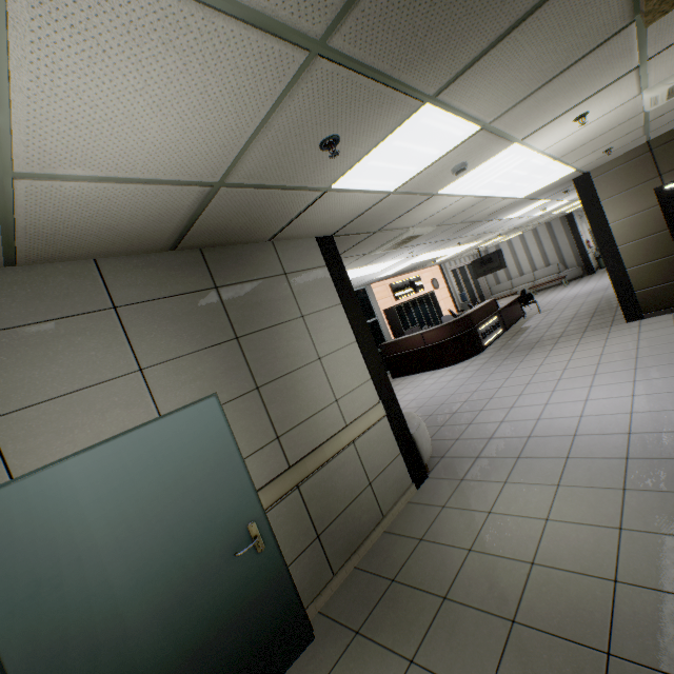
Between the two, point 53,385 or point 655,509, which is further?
point 655,509

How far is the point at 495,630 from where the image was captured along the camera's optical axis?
2168 millimetres

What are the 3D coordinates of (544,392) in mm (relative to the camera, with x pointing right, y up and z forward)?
(3344, -889, 5418)

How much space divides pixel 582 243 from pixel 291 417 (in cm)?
1949

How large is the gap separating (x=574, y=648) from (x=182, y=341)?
3.21 m

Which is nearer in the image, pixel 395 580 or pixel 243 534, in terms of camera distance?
pixel 243 534

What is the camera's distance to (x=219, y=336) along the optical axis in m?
2.93

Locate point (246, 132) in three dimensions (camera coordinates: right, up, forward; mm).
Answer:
(-464, 1055, 1736)

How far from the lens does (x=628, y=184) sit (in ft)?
21.8

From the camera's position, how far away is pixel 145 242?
2.48 m

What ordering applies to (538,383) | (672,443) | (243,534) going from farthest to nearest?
(538,383)
(672,443)
(243,534)

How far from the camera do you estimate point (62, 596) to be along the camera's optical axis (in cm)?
183

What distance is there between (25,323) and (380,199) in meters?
3.19

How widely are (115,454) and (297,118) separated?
2.25 m

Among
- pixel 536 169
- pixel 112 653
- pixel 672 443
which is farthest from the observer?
pixel 536 169

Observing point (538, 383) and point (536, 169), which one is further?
point (538, 383)

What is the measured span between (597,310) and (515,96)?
9.08 metres

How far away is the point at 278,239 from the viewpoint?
358cm

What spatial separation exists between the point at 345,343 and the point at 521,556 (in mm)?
2485

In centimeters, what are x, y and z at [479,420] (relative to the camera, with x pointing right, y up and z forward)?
(226, -132, 533)

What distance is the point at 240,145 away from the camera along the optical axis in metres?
1.82

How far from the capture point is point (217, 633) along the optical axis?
7.29 ft

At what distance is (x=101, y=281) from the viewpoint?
2434 mm
